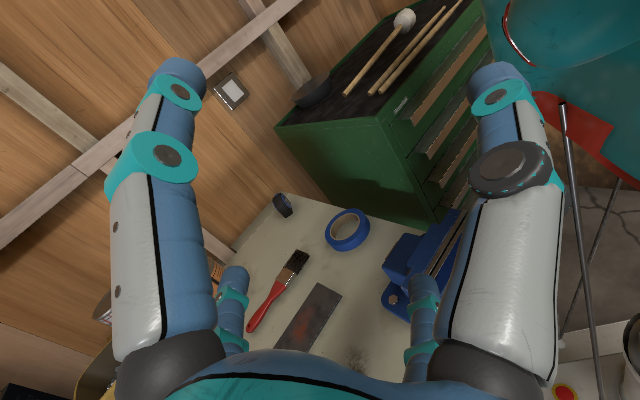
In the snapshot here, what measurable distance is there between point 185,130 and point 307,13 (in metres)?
1.138

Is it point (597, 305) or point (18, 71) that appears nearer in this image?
point (18, 71)

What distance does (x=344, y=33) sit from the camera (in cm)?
110.8

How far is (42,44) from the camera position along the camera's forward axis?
633 millimetres

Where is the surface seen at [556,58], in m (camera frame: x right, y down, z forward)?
(0.144, -0.086, 0.168)

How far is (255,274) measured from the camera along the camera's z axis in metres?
0.777

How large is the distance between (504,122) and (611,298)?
1.292 metres

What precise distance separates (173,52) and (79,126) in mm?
315

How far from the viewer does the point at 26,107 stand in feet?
1.981

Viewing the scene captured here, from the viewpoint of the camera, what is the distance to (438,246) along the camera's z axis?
1.228ft

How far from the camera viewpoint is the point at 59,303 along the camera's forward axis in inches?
28.53

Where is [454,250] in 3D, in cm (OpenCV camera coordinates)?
(17.4, 6.5, 35.7)

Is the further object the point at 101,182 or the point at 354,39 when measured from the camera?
the point at 354,39

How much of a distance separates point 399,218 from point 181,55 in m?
0.790

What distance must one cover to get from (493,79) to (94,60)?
0.918 metres

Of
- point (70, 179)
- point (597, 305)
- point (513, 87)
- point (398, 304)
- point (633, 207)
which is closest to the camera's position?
point (513, 87)

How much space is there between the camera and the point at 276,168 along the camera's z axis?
102.8cm

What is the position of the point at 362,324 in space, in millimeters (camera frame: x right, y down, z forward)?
(76, 223, 496)

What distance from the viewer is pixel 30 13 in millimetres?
615

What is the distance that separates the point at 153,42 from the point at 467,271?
0.958m

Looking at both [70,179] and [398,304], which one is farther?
[70,179]

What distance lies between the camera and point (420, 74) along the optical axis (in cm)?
60.4

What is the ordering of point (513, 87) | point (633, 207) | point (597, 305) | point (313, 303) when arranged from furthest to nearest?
1. point (633, 207)
2. point (597, 305)
3. point (313, 303)
4. point (513, 87)
